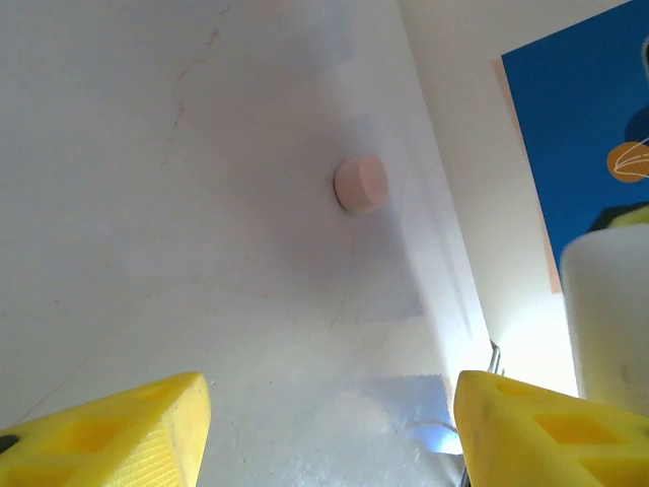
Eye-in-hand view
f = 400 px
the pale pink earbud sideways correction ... 0.023 m right
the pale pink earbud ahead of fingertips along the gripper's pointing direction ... 0.204 m
